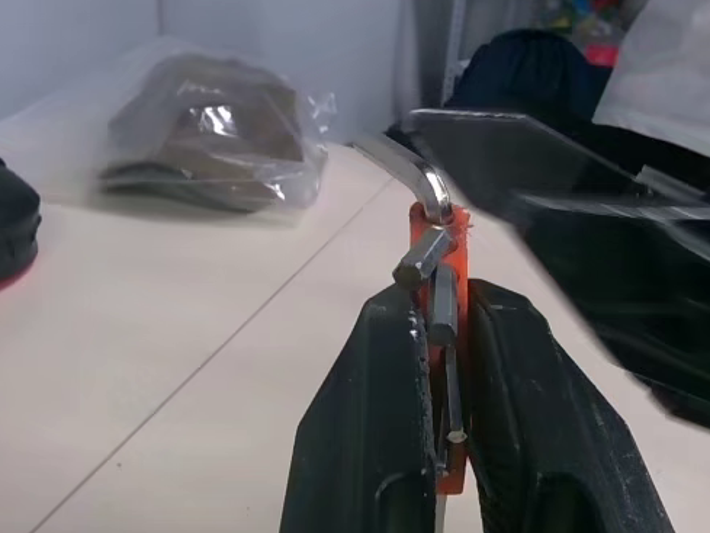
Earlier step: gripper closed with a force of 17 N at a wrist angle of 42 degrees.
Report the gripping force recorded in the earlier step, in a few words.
17 N
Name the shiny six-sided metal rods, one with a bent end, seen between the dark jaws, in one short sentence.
They are a set of hex keys.
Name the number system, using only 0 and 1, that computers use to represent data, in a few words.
The binary system
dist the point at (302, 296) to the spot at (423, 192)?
~30.8 centimetres
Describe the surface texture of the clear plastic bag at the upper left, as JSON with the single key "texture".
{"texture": "wrinkled"}
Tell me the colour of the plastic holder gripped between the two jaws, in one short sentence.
The plastic holder is orange-red.
